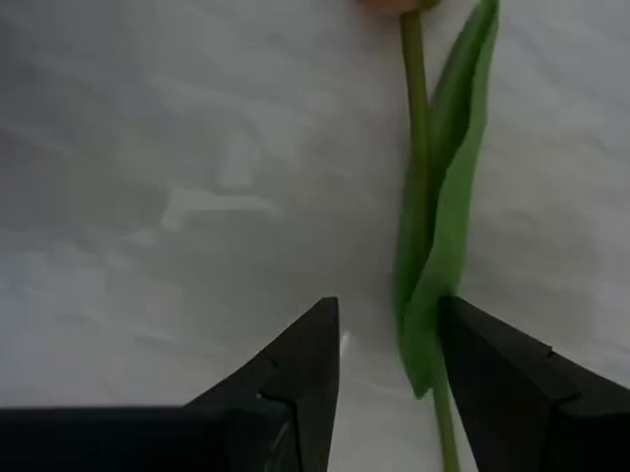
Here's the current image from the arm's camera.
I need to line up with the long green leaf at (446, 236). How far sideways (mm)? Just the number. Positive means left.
-14
